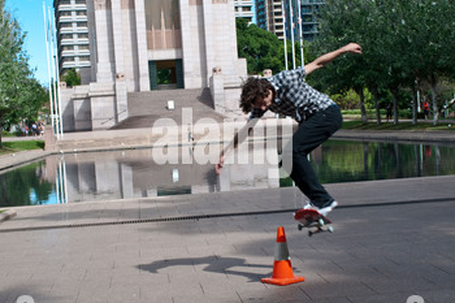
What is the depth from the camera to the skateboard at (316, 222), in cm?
601.2
